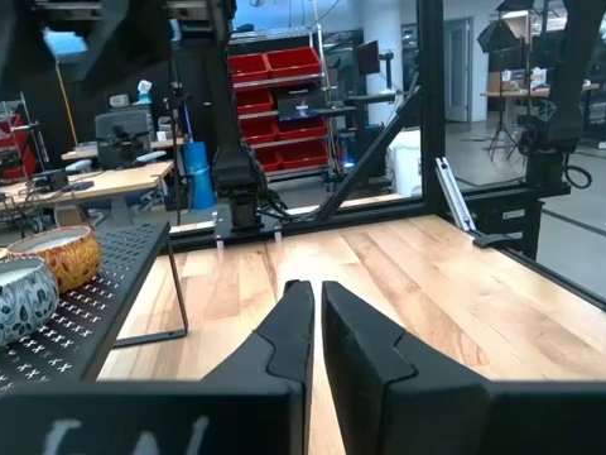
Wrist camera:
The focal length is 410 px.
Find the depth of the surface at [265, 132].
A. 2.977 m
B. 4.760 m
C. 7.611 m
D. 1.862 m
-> B
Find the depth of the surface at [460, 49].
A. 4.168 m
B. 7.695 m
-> A
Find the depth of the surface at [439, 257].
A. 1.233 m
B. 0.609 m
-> B
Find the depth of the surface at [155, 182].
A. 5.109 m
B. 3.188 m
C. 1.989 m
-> C
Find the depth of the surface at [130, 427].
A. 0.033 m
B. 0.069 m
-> A
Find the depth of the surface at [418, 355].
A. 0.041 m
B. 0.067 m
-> B
